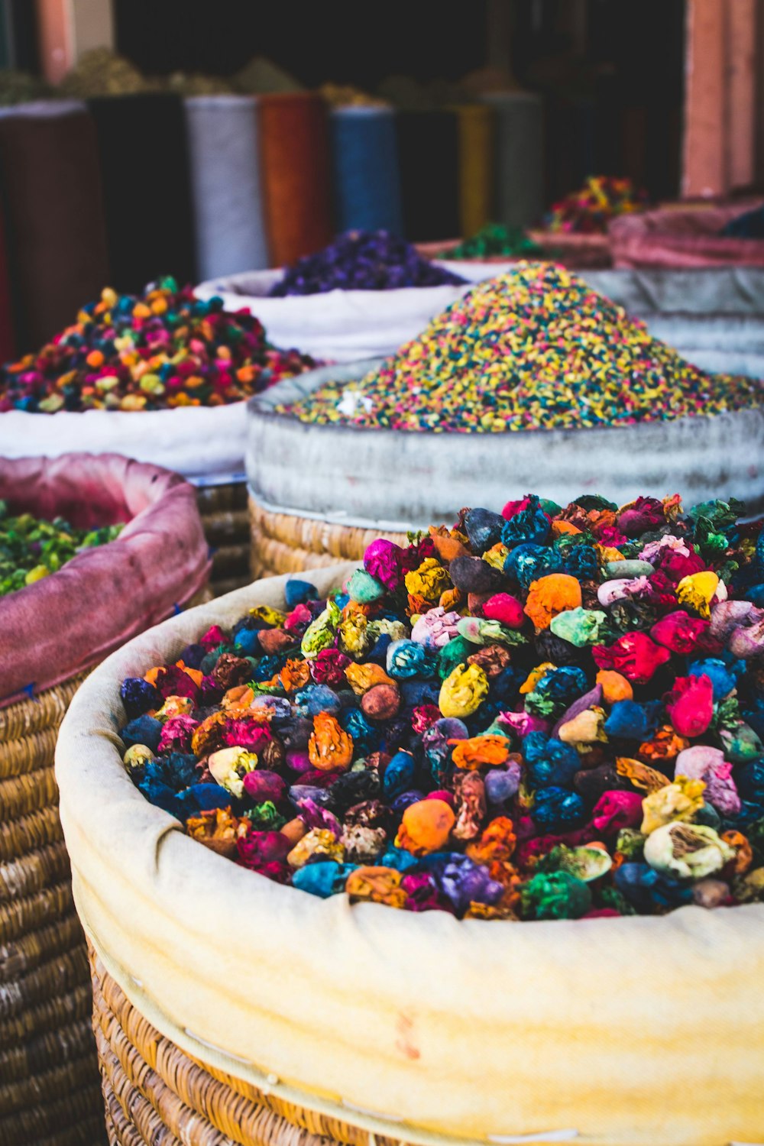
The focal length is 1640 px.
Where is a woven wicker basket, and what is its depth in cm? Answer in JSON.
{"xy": [305, 542], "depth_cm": 202.7}
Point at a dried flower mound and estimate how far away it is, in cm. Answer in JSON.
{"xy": [362, 266], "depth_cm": 256.6}
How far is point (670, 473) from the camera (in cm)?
193.3
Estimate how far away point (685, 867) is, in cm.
155.8
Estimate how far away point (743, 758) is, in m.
1.61
